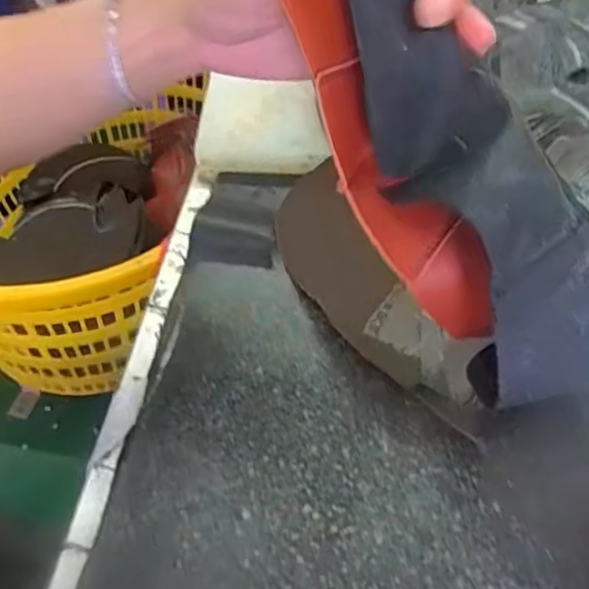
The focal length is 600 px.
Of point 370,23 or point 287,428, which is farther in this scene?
point 287,428

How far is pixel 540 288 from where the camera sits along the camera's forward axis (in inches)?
7.80

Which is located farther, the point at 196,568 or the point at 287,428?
the point at 287,428

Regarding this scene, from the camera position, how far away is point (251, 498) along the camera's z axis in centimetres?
28.3

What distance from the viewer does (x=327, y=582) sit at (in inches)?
10.46

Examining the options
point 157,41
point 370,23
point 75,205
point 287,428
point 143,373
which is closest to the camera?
point 370,23

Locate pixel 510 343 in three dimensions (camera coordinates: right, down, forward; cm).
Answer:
(7.0, 1.4, 19.9)

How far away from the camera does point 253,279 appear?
358 millimetres

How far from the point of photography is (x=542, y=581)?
10.56 inches

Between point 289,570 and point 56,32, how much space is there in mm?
267

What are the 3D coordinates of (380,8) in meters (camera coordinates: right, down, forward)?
(0.027, -0.092, 0.181)

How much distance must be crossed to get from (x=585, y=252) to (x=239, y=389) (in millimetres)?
178

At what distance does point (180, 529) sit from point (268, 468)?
0.045m

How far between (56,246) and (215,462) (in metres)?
0.609

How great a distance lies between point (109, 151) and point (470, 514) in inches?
38.08

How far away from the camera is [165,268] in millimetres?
386

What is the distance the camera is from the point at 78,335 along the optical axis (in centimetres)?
73.1

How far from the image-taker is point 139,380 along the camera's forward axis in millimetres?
339

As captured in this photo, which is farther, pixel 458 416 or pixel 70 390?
pixel 70 390

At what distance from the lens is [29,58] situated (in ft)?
0.934

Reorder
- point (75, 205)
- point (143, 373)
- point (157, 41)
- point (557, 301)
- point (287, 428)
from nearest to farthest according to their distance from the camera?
point (557, 301)
point (157, 41)
point (287, 428)
point (143, 373)
point (75, 205)

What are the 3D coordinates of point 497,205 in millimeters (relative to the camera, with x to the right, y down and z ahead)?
(62, -29, 182)

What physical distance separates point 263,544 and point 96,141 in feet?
3.242
